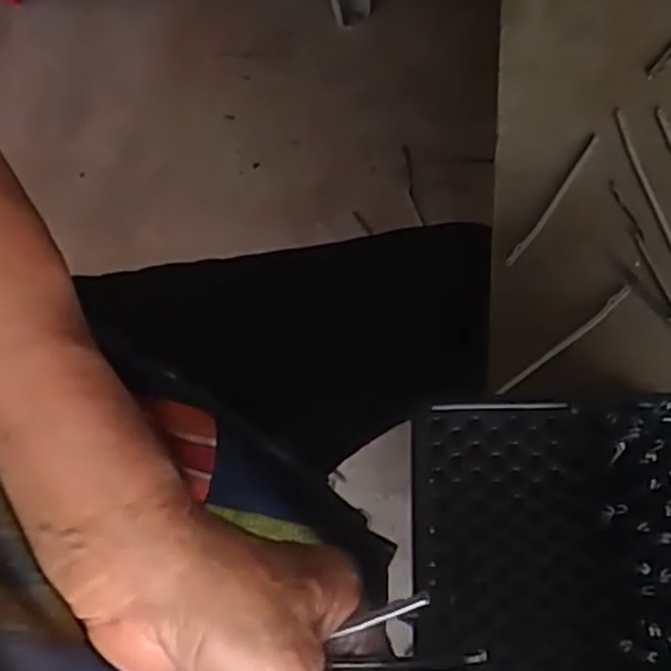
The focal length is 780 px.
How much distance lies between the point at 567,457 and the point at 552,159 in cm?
22.6

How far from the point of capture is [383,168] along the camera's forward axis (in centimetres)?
108.6

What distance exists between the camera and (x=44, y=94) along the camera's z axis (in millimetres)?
1140

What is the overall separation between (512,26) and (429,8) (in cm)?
65.9

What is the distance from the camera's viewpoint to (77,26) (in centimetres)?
114.0

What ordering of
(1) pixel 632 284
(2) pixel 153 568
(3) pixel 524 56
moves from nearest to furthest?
(2) pixel 153 568, (1) pixel 632 284, (3) pixel 524 56

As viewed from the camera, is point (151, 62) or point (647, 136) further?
point (151, 62)

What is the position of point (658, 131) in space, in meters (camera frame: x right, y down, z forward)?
(0.209, -0.132, 0.490)

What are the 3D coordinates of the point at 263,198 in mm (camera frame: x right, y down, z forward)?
(-102, -195, 1109)

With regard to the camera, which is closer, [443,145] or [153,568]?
[153,568]

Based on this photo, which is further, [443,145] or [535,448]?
[443,145]

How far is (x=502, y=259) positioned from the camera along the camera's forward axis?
0.47 meters

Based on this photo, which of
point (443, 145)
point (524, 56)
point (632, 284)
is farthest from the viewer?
point (443, 145)

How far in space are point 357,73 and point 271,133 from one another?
158 mm

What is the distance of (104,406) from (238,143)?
89.1cm

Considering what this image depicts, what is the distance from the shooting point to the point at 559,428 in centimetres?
35.4

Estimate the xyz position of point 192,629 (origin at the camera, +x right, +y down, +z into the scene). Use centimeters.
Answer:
(-4.6, 9.5, 25.3)

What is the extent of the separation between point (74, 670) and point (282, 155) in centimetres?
91.1

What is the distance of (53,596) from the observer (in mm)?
269

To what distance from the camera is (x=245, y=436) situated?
44.8cm

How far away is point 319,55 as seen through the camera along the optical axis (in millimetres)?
1157

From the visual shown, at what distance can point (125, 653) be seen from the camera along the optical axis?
268mm

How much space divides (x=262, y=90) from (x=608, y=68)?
0.74 meters
